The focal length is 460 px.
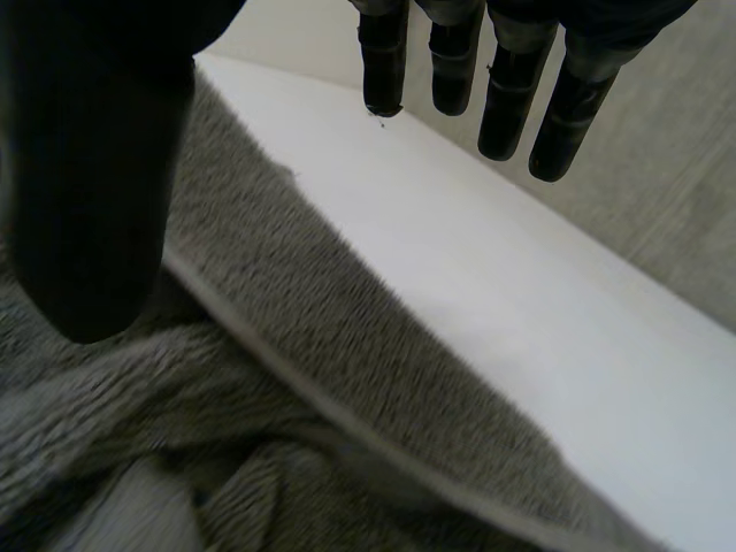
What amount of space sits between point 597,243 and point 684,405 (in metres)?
0.308

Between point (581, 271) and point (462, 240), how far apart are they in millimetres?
148

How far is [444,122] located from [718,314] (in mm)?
496

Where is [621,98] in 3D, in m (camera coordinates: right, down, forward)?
(0.333, -0.225, 0.581)

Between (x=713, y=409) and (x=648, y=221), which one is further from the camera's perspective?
(x=648, y=221)

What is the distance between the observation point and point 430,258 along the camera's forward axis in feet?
1.260

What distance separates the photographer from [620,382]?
328 mm

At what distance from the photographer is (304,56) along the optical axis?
77.2 centimetres

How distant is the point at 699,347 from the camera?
43.7 cm

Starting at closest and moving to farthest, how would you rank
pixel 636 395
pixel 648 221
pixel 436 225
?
pixel 636 395 → pixel 436 225 → pixel 648 221

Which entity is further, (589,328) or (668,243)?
(668,243)

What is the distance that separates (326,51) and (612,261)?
578 mm

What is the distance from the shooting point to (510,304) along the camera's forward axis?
365 millimetres

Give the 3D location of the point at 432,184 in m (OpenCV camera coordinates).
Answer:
(0.083, -0.106, 0.547)

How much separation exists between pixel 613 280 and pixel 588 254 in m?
0.052

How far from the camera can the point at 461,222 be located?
0.476 m

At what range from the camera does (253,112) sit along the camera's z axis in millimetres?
533

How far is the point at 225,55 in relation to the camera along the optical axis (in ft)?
2.282

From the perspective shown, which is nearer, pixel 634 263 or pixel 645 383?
pixel 645 383

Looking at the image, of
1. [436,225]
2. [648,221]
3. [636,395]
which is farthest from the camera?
[648,221]

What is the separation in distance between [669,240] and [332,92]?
0.551 meters

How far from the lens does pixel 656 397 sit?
0.329m

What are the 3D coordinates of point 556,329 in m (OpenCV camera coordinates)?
(0.152, 0.045, 0.359)
